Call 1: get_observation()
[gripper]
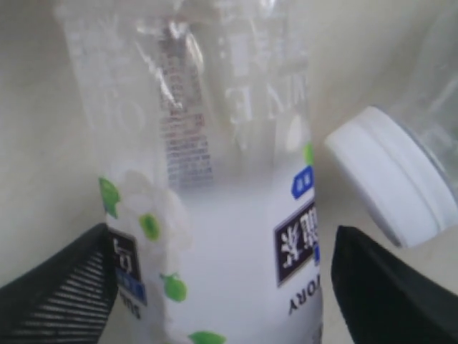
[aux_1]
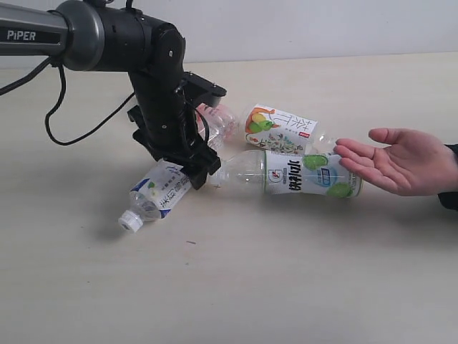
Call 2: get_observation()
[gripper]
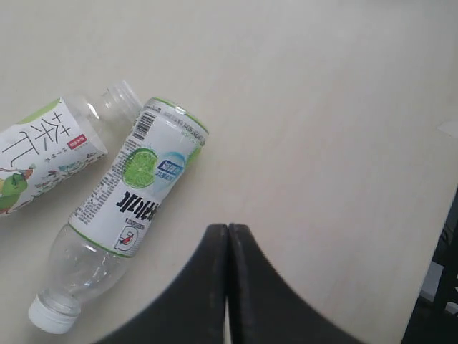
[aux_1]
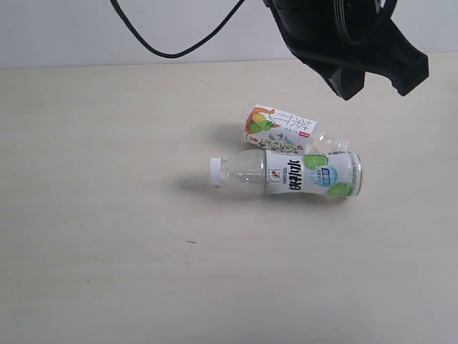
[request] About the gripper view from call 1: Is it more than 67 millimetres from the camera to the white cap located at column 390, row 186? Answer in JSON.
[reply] {"result": true}
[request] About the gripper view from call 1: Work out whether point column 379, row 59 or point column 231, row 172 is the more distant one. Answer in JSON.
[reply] {"result": "point column 379, row 59"}
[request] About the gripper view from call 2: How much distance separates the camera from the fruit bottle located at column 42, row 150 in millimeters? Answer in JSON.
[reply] {"result_mm": 312}
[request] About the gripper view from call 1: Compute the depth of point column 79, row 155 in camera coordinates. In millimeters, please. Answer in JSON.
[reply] {"result_mm": 144}
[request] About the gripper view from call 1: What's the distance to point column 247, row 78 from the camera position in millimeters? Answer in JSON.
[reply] {"result_mm": 76}
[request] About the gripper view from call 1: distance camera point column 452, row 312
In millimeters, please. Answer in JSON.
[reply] {"result_mm": 70}
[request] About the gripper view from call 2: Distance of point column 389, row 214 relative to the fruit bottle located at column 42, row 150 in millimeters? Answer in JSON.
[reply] {"result_mm": 345}
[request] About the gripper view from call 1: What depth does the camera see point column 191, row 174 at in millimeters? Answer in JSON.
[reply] {"result_mm": 77}
